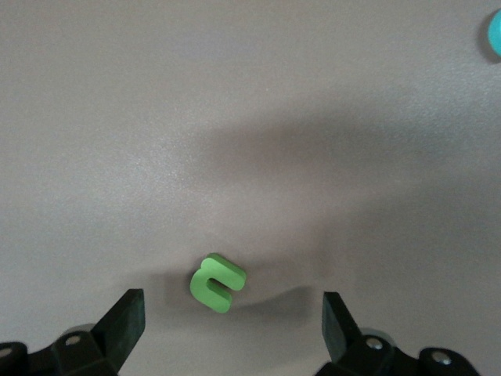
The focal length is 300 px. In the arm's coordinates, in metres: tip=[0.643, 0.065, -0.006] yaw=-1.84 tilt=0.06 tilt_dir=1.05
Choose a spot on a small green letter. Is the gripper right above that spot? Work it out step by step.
Small green letter: pixel (216, 268)
Going straight down, the gripper lands at: (233, 306)
Offset right in the picture ~ -0.007 m
Offset up in the picture ~ 0.025 m
Picture right, in the arm's axes = (cos(yaw), sin(yaw)) = (cos(-1.84), sin(-1.84)) = (-0.266, -0.964)
Picture up, in the arm's axes = (-sin(yaw), cos(yaw)) = (0.964, -0.266)
Move = offset right * picture right + offset up * picture up = -0.007 * (-0.266, -0.964) + 0.025 * (0.964, -0.266) = (0.026, 0.000) m
Target = tip + move = (0.643, 0.065) + (0.026, 0.000) = (0.669, 0.065) m
Length of the move = sqrt(0.026**2 + 0.000**2) = 0.026 m
Lined up (within 0.02 m)? 0.026 >= 0.02, so no
